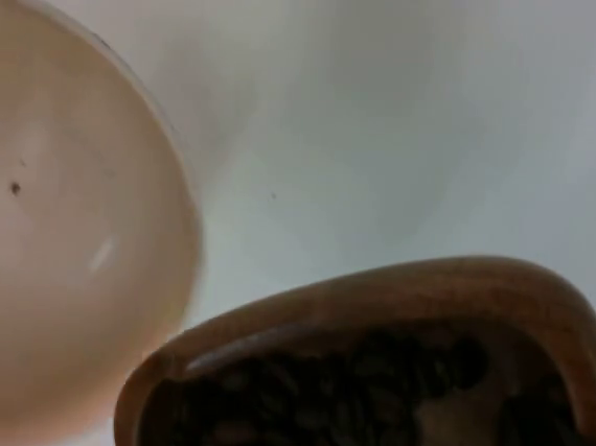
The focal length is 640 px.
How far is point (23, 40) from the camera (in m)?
0.32
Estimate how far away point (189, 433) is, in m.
0.13
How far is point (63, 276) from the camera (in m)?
0.34
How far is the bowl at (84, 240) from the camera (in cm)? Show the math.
Real size: about 19.7 cm
Edge pixels: (101, 43), (101, 419)
Size in the image = 419 - 43 = 376 px
Depth = focal length * real size / size in the image = 640 * 19.7 / 376 = 33.5 cm
